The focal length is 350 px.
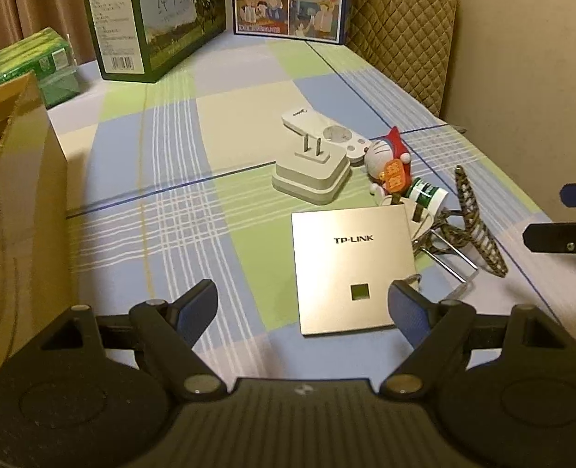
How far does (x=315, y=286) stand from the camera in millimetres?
235

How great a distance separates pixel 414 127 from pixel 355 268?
0.251m

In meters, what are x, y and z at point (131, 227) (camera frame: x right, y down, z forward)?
(-0.146, -0.004, 0.298)

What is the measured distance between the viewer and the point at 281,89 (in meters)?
0.455

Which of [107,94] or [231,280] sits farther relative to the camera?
[107,94]

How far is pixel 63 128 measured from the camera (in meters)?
0.407

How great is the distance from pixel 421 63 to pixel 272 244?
74.5 cm

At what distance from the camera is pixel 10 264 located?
15.0cm

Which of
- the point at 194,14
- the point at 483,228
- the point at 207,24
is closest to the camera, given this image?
the point at 483,228

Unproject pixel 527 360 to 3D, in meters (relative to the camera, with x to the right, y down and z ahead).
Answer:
(0.052, 0.030, 0.059)

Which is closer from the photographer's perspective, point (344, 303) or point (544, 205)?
point (344, 303)

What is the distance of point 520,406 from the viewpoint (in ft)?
0.155

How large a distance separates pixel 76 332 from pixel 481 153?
0.428 meters

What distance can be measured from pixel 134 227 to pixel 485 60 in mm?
926

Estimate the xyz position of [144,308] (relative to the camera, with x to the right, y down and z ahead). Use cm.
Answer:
(-4.3, 2.3, 9.7)

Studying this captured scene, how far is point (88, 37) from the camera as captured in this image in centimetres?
111.9

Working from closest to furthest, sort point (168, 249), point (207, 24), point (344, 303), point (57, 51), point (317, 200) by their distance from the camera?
point (344, 303) < point (168, 249) < point (317, 200) < point (57, 51) < point (207, 24)

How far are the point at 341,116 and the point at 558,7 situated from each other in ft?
2.102

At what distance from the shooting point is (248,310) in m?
0.247

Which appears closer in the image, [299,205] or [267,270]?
[267,270]

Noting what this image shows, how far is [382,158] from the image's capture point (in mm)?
301

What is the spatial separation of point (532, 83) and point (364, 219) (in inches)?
29.44

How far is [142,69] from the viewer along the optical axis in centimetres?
46.1
